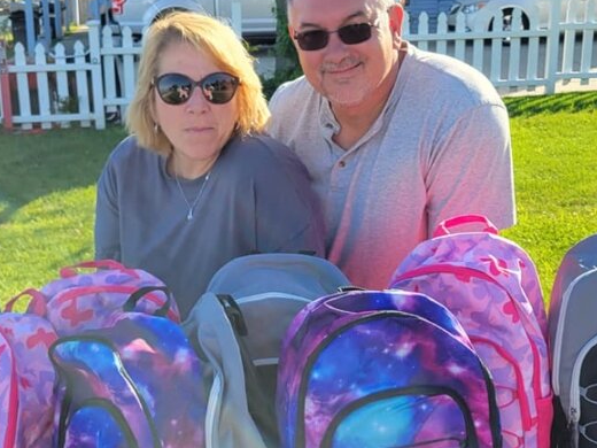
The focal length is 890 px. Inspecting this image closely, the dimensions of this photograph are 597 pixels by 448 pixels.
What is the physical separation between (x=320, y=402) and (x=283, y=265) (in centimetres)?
54

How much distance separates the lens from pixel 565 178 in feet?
22.4

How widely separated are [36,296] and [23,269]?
3.51m

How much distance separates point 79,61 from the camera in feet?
30.2

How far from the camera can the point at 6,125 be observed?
918 cm

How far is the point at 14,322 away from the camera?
1.76 m

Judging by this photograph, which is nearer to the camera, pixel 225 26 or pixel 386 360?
pixel 386 360

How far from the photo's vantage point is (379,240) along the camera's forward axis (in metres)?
2.68

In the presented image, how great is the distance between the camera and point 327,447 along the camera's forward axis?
155 cm

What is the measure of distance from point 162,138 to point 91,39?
6.77 metres

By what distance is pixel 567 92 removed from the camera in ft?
33.7

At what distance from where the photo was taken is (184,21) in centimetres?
253

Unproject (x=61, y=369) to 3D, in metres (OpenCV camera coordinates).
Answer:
(-0.43, 0.26, 1.63)

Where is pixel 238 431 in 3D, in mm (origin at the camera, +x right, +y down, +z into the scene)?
(-112, 387, 1660)

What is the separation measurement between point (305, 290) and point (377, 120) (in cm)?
87

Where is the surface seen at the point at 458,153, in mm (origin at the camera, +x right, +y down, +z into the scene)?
(461, -203, 2564)

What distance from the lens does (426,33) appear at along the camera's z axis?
961 cm

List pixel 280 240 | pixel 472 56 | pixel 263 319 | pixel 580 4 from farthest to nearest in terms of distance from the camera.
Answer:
pixel 580 4, pixel 472 56, pixel 280 240, pixel 263 319

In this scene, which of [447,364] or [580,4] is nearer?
[447,364]

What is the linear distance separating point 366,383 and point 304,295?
1.33 ft

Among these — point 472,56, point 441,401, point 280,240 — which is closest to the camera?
point 441,401

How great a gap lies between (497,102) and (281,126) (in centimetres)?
73

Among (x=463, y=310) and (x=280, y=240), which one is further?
(x=280, y=240)
